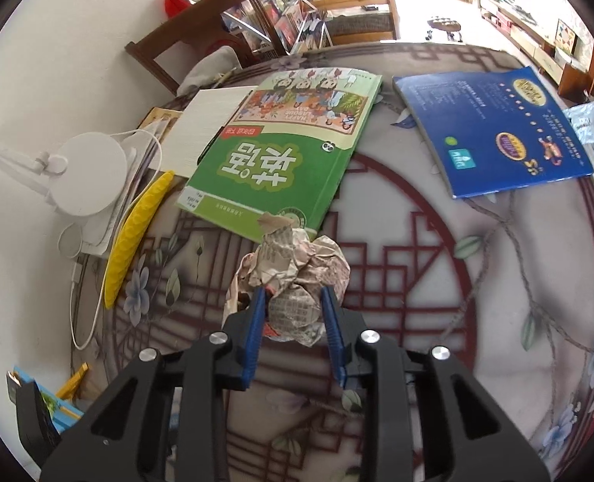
Not the pixel distance, the real one: how far is the spot at [374, 170] from the spot at [119, 180]?
40.1 cm
Of the spot at [374, 170] and the spot at [135, 335], which has the smaller depth?
the spot at [374, 170]
More than 10 cm between the camera and the spot at [242, 112]? Answer yes or no.
yes
Depth of the spot at [426, 146] from the viewer?
19.5 cm
